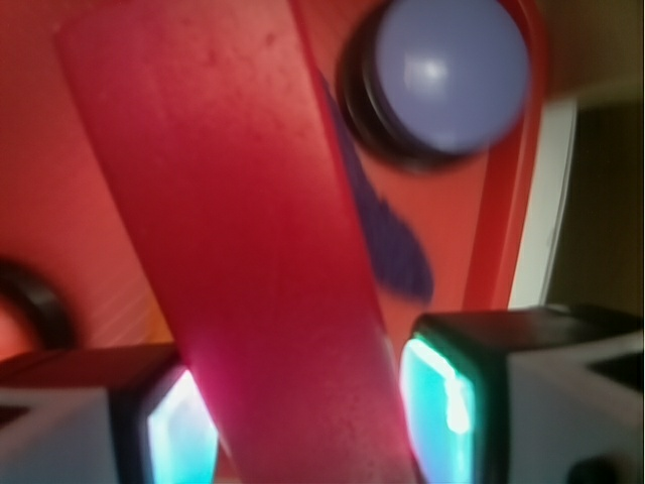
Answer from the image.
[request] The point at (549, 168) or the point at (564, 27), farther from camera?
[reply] point at (549, 168)
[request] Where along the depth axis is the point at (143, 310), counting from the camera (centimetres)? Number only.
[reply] 15.9
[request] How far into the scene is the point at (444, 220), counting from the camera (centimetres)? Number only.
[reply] 16.9
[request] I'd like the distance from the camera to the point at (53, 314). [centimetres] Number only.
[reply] 15.2
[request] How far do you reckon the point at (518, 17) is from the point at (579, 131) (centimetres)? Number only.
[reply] 7.1
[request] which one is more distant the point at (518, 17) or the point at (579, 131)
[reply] point at (579, 131)
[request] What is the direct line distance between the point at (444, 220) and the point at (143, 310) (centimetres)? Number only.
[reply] 15.7
